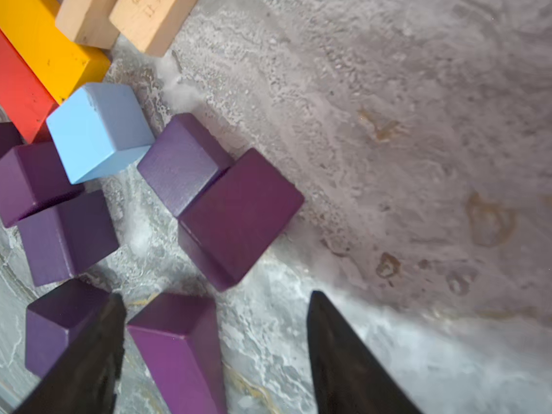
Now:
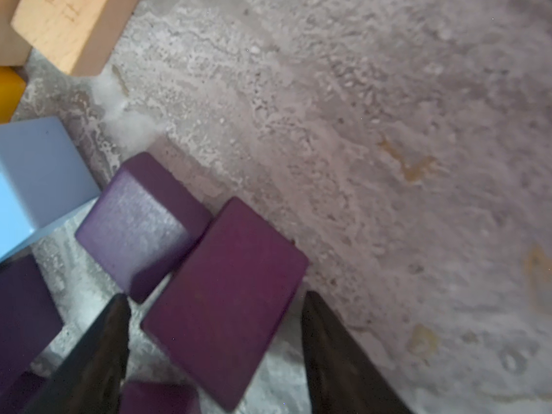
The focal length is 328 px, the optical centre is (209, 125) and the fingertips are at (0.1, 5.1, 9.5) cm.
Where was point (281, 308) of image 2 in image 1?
[278, 225]
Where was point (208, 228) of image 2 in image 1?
[230, 166]
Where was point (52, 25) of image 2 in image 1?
[136, 19]
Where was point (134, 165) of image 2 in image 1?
[182, 118]
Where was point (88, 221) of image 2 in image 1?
[147, 156]
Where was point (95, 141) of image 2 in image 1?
[155, 105]
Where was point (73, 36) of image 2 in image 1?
[149, 26]
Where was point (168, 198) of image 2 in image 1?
[204, 143]
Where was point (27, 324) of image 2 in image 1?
[95, 238]
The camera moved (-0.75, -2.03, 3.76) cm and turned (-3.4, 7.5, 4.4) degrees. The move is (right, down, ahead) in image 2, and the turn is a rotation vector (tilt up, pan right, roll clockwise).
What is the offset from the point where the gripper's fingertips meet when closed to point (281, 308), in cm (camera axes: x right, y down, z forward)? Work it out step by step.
Match in image 1: (278, 225)
Lens distortion: small
Without the rotation = (278, 225) rotated by (3.4, -7.5, -4.4) degrees = (240, 199)
Shift in y = 199 - 308 = -109 px
Pixels from centre = 199 - 125 = 74 px
Depth = (focal length * move down - pixels from centre * move ahead) / shift = (328 * (-2.03) - 74 * 3.76) / (-109) = (-665.84 - 278.24) / (-109) = -944.08 / (-109) = 8.7 cm
Right of the camera ~ 1.9 cm
Down from the camera ~ 4.5 cm
From the fingertips = (right, down, depth) - fingertips = (1.9, 4.5, 8.7) - (0.1, 5.1, 9.5) = (1.8, -0.6, -0.8) cm
Between the fingers? yes
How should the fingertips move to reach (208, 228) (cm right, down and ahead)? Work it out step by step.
Match in image 1: (230, 166)
Lens distortion: small
Without the rotation = (230, 166) rotated by (3.4, -7.5, -4.4) degrees = (189, 146)
Shift in y = 146 - 228 = -82 px
Pixels from centre = 146 - 125 = 21 px
Depth = (focal length * move down - pixels from centre * move ahead) / shift = (328 * (-2.03) - 21 * 3.76) / (-82) = (-665.84 - 78.96) / (-82) = -744.8 / (-82) = 9.1 cm
Right of the camera ~ -0.1 cm
Down from the camera ~ 2.7 cm
From the fingertips = (right, down, depth) - fingertips = (-0.1, 2.7, 9.1) - (0.1, 5.1, 9.5) = (-0.2, -2.4, -0.4) cm
Between the fingers? no
